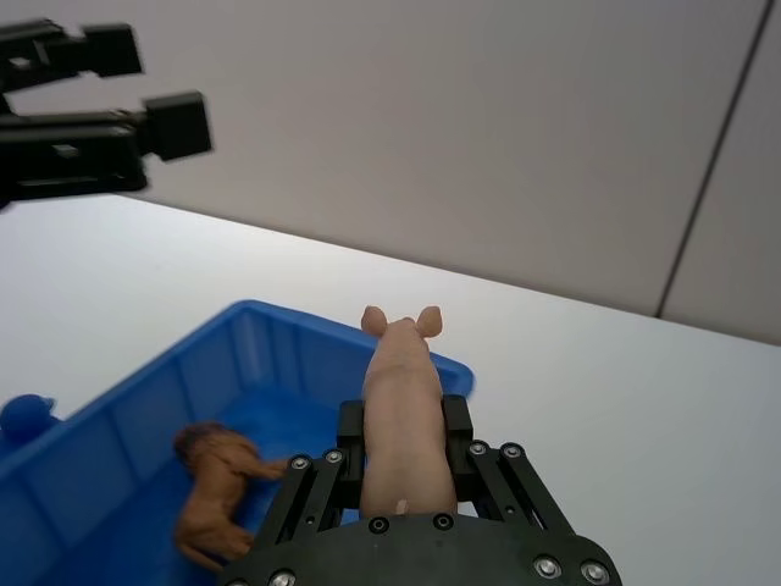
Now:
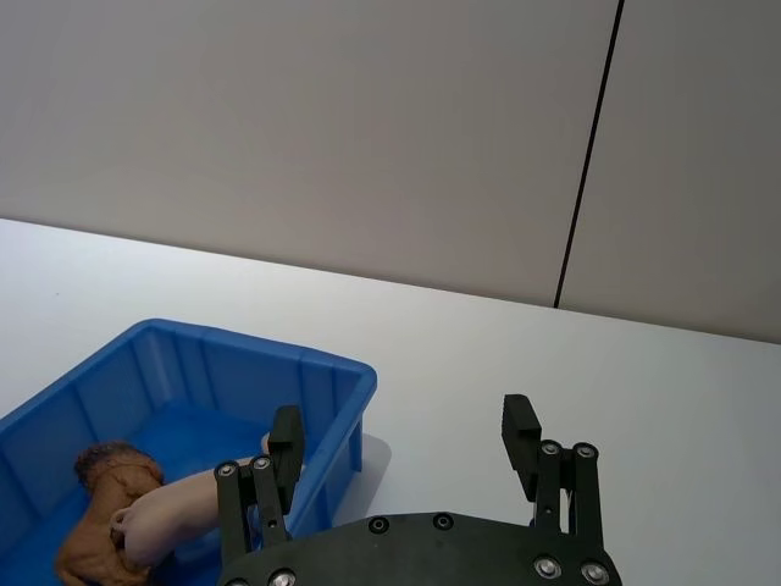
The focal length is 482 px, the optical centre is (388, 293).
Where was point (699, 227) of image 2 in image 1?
out of view
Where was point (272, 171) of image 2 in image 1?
[365, 158]
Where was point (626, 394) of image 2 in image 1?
[742, 422]
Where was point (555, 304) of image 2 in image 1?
[658, 314]
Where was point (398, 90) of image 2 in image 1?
[504, 78]
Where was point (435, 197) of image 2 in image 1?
[534, 192]
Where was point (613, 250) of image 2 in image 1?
[733, 260]
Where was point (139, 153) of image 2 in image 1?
[238, 135]
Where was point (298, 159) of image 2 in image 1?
[393, 146]
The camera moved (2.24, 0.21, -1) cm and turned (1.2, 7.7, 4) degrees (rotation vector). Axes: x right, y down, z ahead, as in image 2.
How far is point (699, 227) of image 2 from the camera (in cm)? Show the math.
Same point in image 1: out of view, so can't triangulate
Depth ≈ 42.3 cm
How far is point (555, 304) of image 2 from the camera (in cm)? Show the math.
Same point in image 1: (658, 314)
Lens distortion: small
Without the rotation = (658, 314) rotated by (-1.2, -7.7, -4) degrees = (580, 307)
Disparity in x = 580 − 555 = 25 px
Pixels from centre = 580 − 388 = 192 px
Depth = (focal length × move right − pixels from centre × move ahead) / disparity = (482 × 2.24 − 192 × (-1)) / 25 = (1079.68 − (-192)) / 25 = 1271.68 / 25 = 50.9 cm
